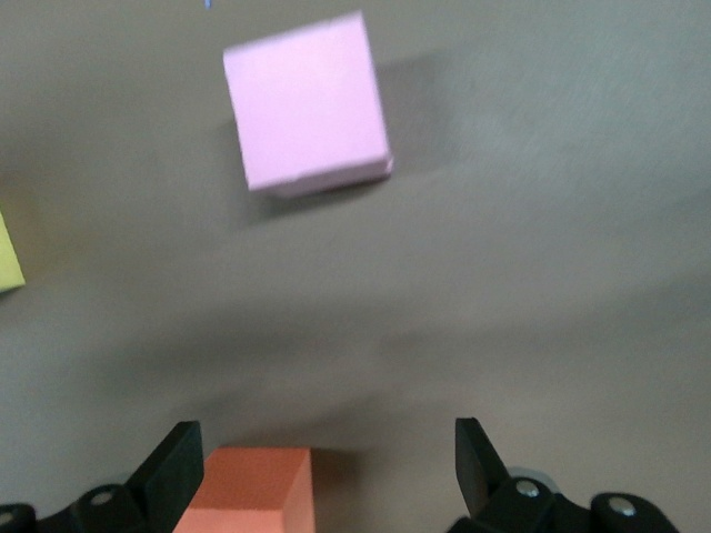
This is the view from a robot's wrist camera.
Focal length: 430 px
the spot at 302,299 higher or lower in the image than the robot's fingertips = higher
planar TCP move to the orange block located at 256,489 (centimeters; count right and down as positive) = [-4.3, +6.4]
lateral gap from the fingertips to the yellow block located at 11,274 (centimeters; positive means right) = -20.7
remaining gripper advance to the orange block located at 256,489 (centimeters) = 5.6
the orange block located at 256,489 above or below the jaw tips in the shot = below
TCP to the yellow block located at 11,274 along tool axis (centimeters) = 11.3
